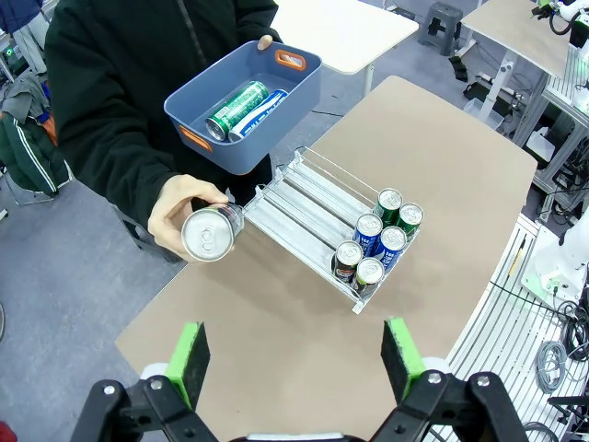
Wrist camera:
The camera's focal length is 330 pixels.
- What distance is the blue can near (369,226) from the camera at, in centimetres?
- roughly 62.8 cm
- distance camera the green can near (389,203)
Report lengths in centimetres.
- roughly 65.2 cm
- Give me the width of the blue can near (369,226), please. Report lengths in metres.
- roughly 0.046 m
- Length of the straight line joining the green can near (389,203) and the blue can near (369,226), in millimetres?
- roughly 71 mm
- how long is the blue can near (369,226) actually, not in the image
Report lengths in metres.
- roughly 0.070 m
